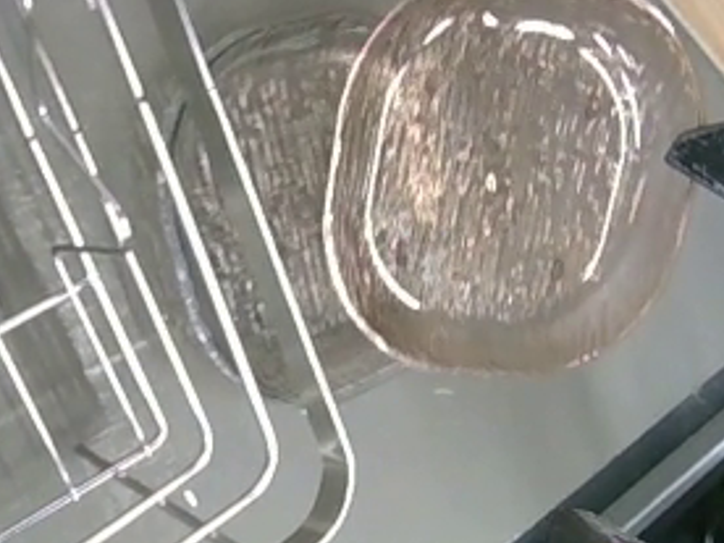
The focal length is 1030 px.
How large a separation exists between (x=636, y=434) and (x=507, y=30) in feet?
0.877

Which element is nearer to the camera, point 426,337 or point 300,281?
point 426,337

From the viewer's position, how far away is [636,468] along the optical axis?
56.9 centimetres

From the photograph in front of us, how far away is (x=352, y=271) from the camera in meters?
0.368

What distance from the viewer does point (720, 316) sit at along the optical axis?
0.606 m

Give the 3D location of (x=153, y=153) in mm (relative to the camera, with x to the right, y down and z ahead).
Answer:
(-76, -43, 376)

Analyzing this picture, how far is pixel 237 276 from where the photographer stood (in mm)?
396

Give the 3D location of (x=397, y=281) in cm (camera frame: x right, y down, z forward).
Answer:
(1.2, 0.4, 37.8)

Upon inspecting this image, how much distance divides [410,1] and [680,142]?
12.0 cm

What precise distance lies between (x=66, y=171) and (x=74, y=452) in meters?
0.100

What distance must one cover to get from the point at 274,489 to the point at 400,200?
5.11 inches

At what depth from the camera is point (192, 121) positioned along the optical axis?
38.1cm

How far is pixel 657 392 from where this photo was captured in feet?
1.882

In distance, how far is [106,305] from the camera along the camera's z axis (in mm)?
362

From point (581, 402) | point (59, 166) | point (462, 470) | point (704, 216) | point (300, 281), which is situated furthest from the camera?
point (704, 216)

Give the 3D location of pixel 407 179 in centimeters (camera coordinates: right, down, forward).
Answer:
(1.5, -3.2, 37.8)

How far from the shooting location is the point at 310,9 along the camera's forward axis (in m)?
0.419

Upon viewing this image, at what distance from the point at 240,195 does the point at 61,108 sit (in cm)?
7.6

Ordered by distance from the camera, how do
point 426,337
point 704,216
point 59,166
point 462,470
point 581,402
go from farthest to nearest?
point 704,216 > point 581,402 > point 462,470 > point 426,337 > point 59,166

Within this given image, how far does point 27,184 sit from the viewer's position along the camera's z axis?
346 mm

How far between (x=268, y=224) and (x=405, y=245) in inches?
2.06

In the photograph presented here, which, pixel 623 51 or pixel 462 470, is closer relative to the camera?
pixel 623 51
